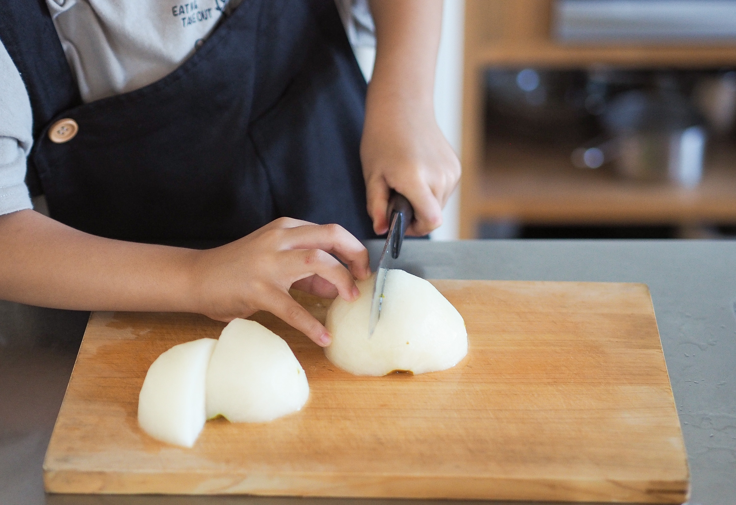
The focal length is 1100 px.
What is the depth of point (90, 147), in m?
0.735
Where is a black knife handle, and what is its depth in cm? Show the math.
Position in the image: (403, 218)
Edge pixels: (397, 257), (400, 193)
Size in pixels = √((400 − 397)² + (257 − 193)²) = 64 px
Actual size ≈ 4.1 cm
Distance = focal length × actual size / size in pixels = 1100 × 4.1 / 64 = 70.5 cm
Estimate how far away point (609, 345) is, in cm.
66.4
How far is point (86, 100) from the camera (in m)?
0.736
